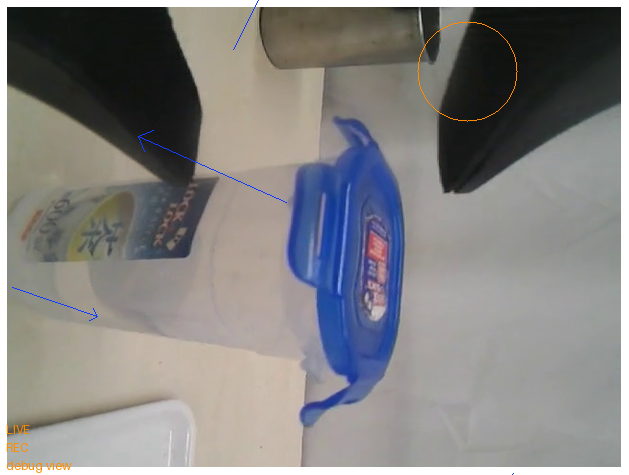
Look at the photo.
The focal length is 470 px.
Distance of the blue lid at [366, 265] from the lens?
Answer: 15.2 cm
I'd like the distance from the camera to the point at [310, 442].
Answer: 52.4 cm
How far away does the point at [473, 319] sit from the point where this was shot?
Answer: 47.1 cm
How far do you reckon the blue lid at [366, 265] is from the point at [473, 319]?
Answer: 35.4 cm
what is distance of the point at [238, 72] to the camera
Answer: 39.0 cm
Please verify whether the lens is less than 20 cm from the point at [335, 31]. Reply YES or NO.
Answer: NO
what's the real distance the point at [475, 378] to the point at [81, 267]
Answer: 39.3 cm
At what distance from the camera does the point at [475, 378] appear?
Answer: 46.8 cm
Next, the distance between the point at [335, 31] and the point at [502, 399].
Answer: 36.7 cm
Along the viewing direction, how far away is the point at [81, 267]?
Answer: 18.6 cm
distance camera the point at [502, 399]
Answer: 45.8 cm
